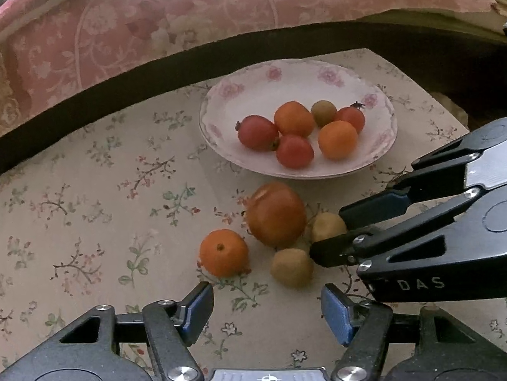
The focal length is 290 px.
The segment joining the large red-brown fruit at column 276, row 213 and the pink floral bedspread at column 116, row 20 has a length of 11 in.
Seen from the camera, the large red-brown fruit at column 276, row 213 lies at a depth of 7 in.
Of the two, the mandarin at column 223, row 252 and the pink floral bedspread at column 116, row 20, the farther is the pink floral bedspread.
